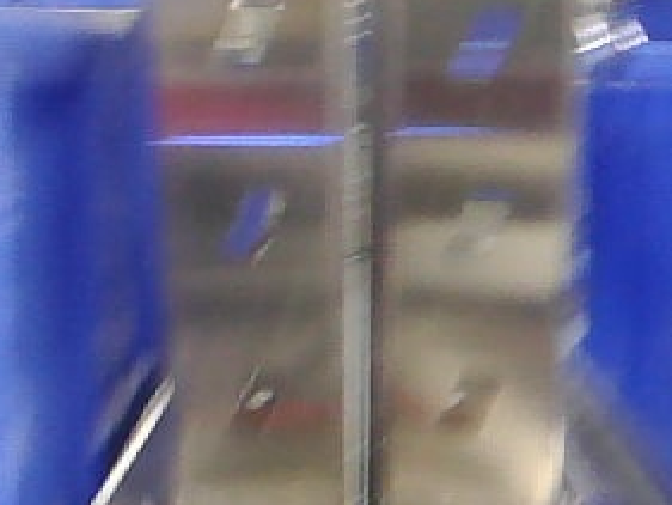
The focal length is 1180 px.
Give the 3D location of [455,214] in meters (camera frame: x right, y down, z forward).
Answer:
(0.030, -0.009, 0.294)

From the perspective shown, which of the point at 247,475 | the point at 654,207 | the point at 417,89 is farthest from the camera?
the point at 654,207

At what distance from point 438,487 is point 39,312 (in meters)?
0.111

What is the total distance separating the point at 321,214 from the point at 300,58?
0.132 ft

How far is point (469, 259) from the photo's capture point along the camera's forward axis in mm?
296

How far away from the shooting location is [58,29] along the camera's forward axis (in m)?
0.294

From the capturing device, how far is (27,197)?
27.3 cm

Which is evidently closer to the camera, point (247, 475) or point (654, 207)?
point (247, 475)

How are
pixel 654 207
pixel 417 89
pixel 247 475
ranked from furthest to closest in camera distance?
pixel 654 207, pixel 247 475, pixel 417 89

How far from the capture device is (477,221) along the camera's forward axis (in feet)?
0.972

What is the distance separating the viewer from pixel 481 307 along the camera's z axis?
29.3 cm

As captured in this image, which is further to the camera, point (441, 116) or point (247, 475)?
point (247, 475)

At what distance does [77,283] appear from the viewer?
302 mm

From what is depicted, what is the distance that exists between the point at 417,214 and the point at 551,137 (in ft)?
0.159

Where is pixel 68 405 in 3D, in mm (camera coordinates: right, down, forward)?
(-70, 40, 310)

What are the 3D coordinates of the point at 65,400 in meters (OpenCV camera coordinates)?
(-0.071, 0.039, 0.308)

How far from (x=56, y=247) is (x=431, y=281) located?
93 mm

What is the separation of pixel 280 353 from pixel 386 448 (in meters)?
0.040

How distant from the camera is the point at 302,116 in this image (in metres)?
0.293

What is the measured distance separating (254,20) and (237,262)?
62mm

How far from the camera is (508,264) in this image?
0.962ft

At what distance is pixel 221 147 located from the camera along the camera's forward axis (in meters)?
0.299

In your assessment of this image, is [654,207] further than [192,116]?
Yes
